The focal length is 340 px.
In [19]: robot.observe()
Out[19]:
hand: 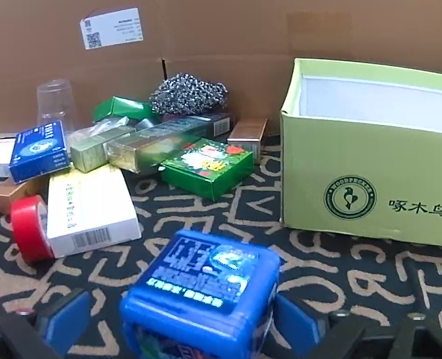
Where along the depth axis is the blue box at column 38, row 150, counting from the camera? About 11.2 inches.
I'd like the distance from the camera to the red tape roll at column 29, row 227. Roughly 7.6 inches from the viewpoint.
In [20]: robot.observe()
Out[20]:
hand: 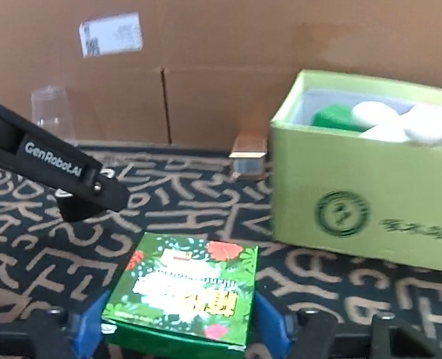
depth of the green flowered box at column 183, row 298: Maybe 4.4 inches.
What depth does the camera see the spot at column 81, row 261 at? Depth: 7.8 inches.
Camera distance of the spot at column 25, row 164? 4.2 inches or so.
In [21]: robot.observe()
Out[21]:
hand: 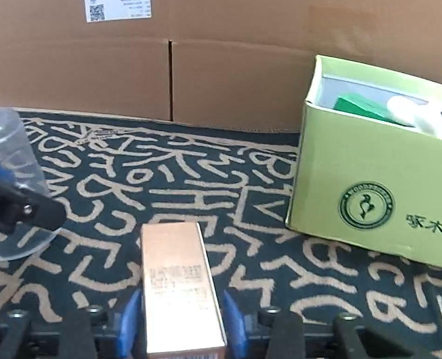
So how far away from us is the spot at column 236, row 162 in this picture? Looks like 11.9 inches.
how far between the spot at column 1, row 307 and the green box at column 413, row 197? Best guess: 9.3 inches.
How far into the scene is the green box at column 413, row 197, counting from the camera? Roughly 7.2 inches from the viewpoint.
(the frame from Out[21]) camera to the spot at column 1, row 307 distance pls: It's about 5.6 inches away.
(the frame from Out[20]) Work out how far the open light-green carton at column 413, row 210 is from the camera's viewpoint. 7.2 inches from the camera.
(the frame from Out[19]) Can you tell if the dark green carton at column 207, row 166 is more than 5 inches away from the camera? Yep
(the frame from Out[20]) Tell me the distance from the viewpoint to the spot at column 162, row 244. The spot at column 162, row 244 sits about 5.2 inches away.
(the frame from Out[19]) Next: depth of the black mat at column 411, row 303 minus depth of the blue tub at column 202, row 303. That's about 2.6 inches.
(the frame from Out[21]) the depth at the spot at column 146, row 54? That's 13.8 inches.
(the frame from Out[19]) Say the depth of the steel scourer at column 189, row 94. I'd say 13.6 inches.
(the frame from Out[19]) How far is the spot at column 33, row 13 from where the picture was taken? About 14.2 inches.
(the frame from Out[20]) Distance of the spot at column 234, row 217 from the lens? Close to 9.5 inches.
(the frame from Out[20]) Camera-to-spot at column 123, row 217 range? That's 9.5 inches.
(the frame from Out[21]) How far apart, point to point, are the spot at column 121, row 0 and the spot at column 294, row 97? About 8.2 inches apart.
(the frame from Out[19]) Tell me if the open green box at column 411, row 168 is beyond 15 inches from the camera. Nope
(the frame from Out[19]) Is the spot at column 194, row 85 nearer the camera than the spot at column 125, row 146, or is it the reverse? Pretty sure it's the spot at column 125, row 146.
